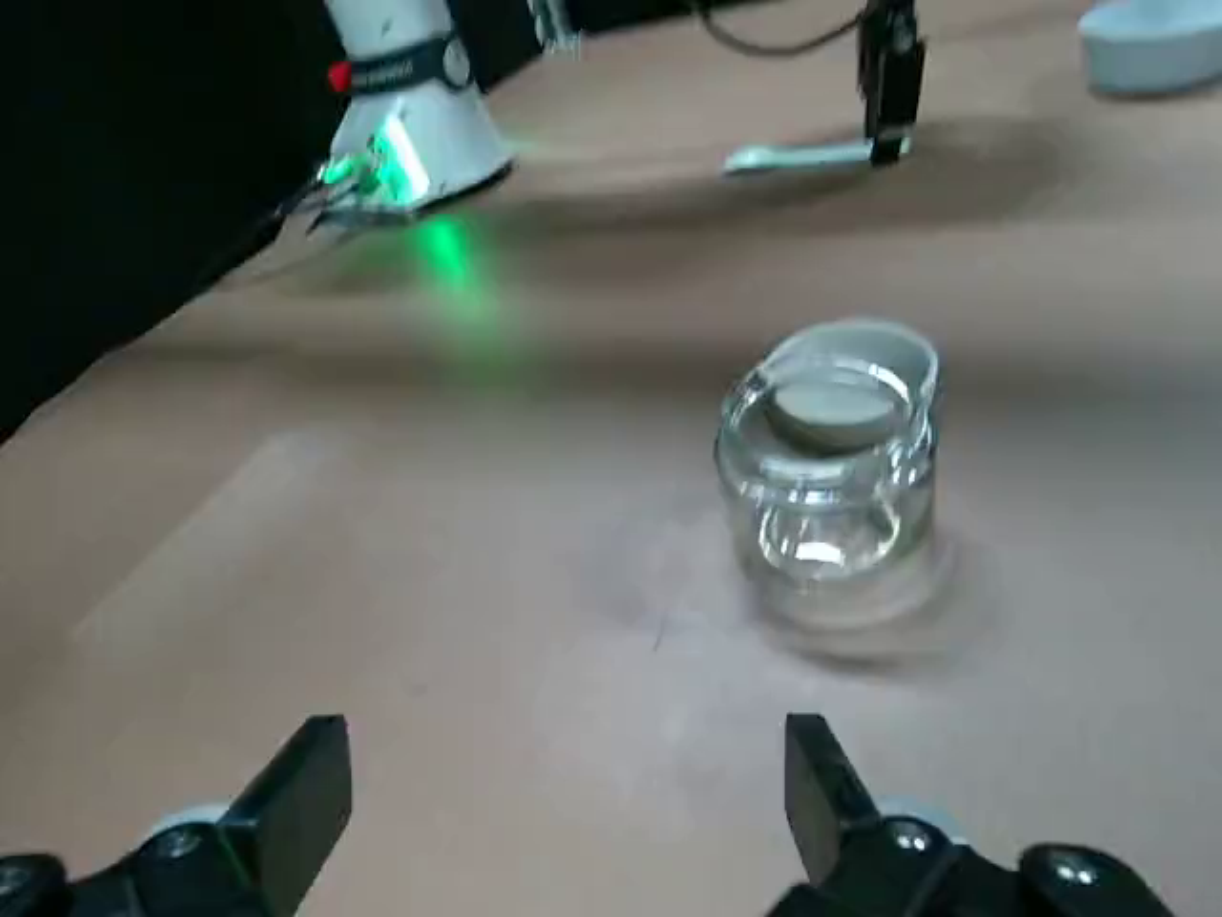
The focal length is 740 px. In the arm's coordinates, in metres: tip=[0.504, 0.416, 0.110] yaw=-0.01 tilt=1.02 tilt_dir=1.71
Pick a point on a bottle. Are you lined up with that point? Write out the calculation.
Bottle: pixel (829, 480)
Where the gripper would land if lowered straight down: (673, 910)
Error right in the image ≈ 0.078 m
Error up in the image ≈ 0.128 m
Image right, in the arm's axes = (cos(yaw), sin(yaw)) = (cos(-0.01), sin(-0.01)) = (1.000, -0.010)
Image up, in the arm's axes = (-sin(yaw), cos(yaw)) = (0.010, 1.000)
Move = error right × image right + error up × image up = 0.078 × (1.000, -0.010) + 0.128 × (0.010, 1.000) = (0.079, 0.127) m
New position = tip + move = (0.504, 0.416) + (0.079, 0.127) = (0.583, 0.543) m
Length of the move = √(0.079² + 0.127²) = 0.150 m
Lined up (within 0.02 m)? 0.150 ≥ 0.02, so no
